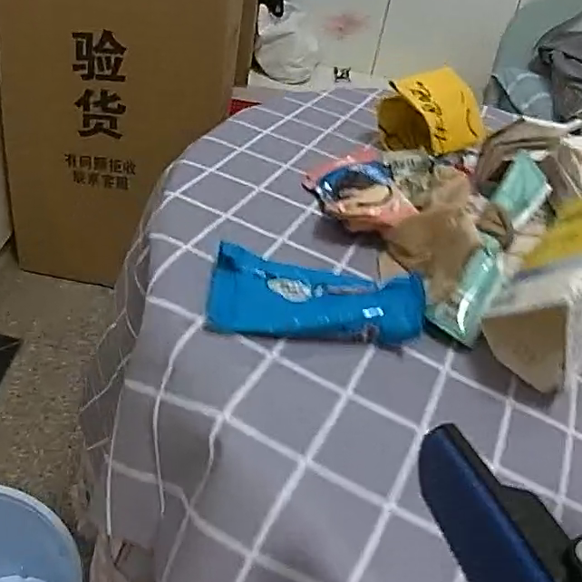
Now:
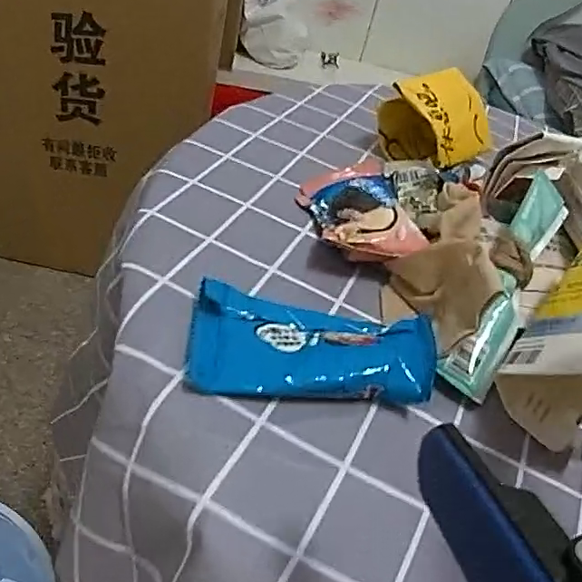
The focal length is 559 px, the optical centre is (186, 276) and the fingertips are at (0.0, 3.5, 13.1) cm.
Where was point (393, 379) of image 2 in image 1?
[388, 321]
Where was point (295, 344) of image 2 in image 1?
[302, 295]
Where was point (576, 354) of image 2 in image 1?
[548, 292]
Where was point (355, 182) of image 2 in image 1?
[355, 167]
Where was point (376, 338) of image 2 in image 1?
[373, 292]
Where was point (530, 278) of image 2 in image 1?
[512, 242]
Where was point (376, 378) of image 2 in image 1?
[373, 320]
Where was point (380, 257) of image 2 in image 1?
[376, 226]
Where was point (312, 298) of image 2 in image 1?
[317, 262]
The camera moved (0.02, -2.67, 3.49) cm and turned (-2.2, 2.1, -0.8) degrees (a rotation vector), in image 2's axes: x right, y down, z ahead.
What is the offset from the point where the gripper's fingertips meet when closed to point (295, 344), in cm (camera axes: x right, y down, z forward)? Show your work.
Same point in image 1: (302, 295)
Lens distortion: small
Without the rotation = (302, 295) rotated by (2.2, -2.1, 0.8) degrees = (281, 275)
Disparity in y = 275 - 344 = -69 px
Pixels from centre = 275 - 276 = -1 px
Depth = (focal length * move down - pixels from centre * move ahead) / disparity = (559 * (-2.67) - (-1) * 3.49) / (-69) = (-1492.53 - (-3.49)) / (-69) = -1489.04 / (-69) = 21.6 cm
Right of the camera = (x - centre x) * depth / focal length = (295 - 186) * 21.6 / 559 = 4.2 cm
Down from the camera = (y - centre y) * depth / focal length = (344 - 276) * 21.6 / 559 = 2.6 cm
From the fingertips = (right, down, depth) - fingertips = (4.2, 2.6, 21.6) - (0.0, 3.5, 13.1) = (4.2, -0.9, 8.5) cm
If I closed now, would that point be between the fingertips? no
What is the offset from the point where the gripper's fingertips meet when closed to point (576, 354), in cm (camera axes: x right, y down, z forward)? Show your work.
Same point in image 1: (548, 292)
Lens distortion: too large to triangulate
Depth ~ 15.9 cm
Right of the camera ~ 13.6 cm
Down from the camera ~ 2.7 cm
From the fingertips = (right, down, depth) - fingertips = (13.6, 2.7, 15.9) - (0.0, 3.5, 13.1) = (13.6, -0.8, 2.8) cm
If I closed now, would that point be between the fingertips? no
